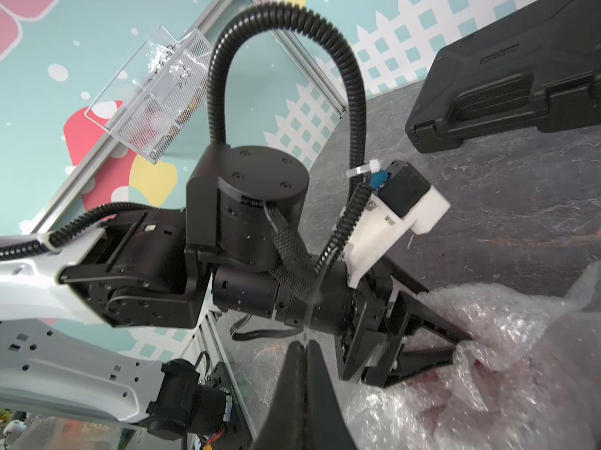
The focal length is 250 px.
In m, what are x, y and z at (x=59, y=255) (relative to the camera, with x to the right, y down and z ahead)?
(-0.168, 0.020, 0.181)

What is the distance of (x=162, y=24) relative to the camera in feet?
1.746

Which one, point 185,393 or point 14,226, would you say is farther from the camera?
point 14,226

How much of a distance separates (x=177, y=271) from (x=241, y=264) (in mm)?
52

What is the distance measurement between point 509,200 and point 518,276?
0.094m

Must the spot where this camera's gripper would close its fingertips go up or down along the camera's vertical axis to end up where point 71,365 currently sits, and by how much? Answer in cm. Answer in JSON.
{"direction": "down", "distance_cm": 10.5}

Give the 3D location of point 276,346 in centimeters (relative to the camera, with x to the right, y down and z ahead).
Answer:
(-4.3, 20.7, 46.9)

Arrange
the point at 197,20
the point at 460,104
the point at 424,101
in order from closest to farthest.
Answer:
the point at 460,104 < the point at 424,101 < the point at 197,20

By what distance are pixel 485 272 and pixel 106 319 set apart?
372 mm

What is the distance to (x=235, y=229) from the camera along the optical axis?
15.3 cm

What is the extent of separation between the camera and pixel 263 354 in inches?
19.06

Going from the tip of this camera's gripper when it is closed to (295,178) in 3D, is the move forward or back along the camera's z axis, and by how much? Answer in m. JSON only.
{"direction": "forward", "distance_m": 0.058}

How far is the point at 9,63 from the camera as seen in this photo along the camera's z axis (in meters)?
0.478

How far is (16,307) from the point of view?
197 mm

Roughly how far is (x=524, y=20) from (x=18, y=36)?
85.4cm

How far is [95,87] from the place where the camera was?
538mm

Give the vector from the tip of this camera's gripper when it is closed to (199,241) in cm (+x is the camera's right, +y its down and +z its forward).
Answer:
(-6.8, -3.9, 6.7)

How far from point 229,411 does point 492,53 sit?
66.9 centimetres

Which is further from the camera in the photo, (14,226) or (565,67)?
(14,226)

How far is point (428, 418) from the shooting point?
0.174 m

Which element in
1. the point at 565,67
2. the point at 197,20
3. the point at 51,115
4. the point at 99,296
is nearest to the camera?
the point at 99,296

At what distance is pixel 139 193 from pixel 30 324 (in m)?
0.383

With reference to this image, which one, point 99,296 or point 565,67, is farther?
point 565,67

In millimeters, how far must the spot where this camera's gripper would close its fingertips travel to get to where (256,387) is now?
426

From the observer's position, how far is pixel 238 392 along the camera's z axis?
1.583 feet

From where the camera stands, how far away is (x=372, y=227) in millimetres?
187

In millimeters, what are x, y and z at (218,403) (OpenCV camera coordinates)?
(-136, 277, 431)
